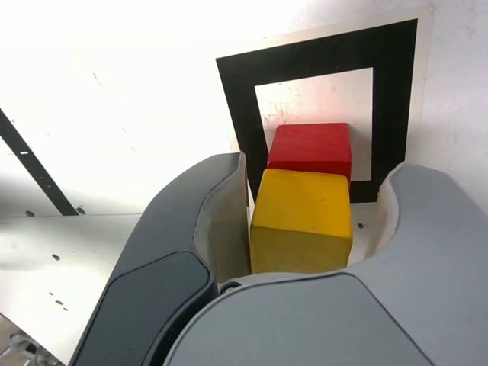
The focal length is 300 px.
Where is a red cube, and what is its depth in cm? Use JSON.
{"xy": [310, 149], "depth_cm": 14.9}
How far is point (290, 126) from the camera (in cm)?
17.3
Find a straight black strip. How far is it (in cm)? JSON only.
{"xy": [30, 164], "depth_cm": 24.5}
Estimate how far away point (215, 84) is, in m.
0.170
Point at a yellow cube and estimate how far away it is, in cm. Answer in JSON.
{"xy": [301, 222], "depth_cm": 11.9}
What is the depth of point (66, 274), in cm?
34.9
